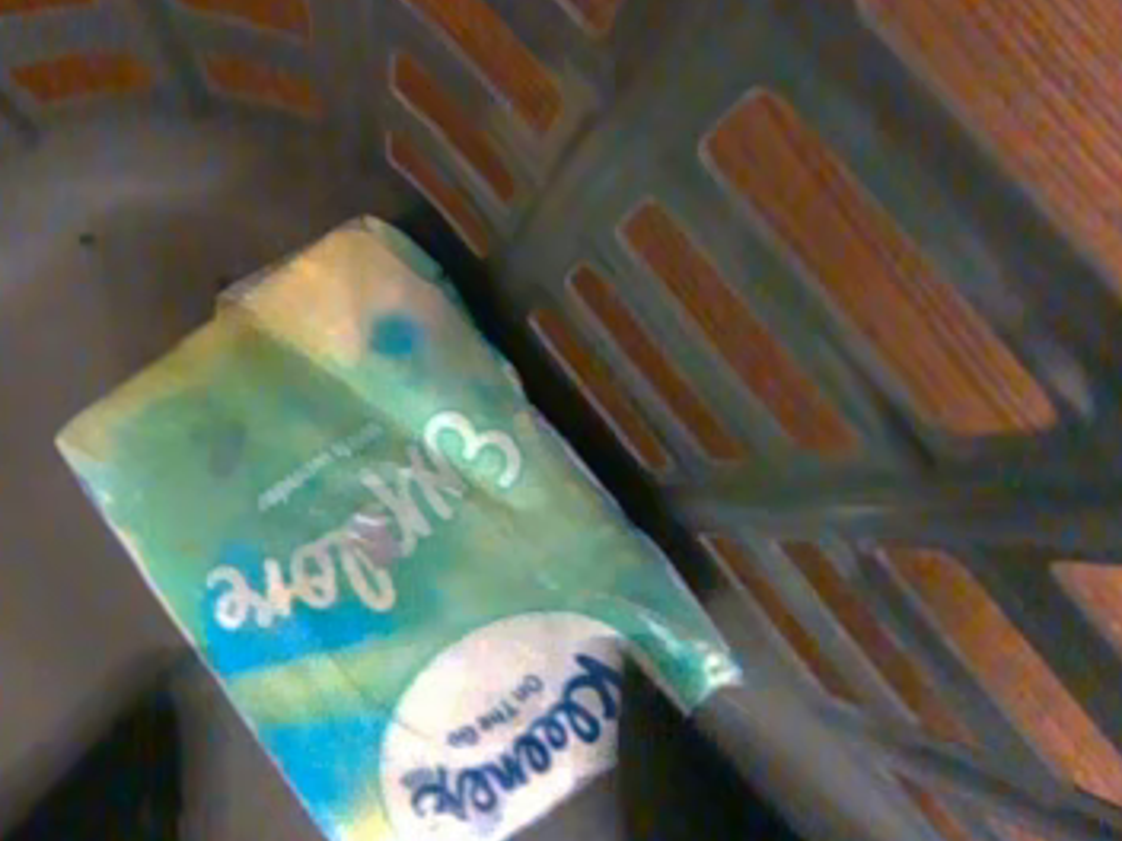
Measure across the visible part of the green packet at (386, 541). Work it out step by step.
Real size ≈ 7.6 cm
Edge pixels: (220, 306), (566, 796)
Size in pixels = √((566 − 220)² + (796 − 306)²) = 600 px
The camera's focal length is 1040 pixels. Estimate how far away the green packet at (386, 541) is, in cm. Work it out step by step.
Depth = focal length × real size / size in pixels = 1040 × 7.6 / 600 = 13.2 cm
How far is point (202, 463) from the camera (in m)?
0.14
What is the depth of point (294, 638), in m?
0.13
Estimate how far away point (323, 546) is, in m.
0.13
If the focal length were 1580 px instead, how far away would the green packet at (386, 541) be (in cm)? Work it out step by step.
Depth = focal length × real size / size in pixels = 1580 × 7.6 / 600 = 20.0 cm
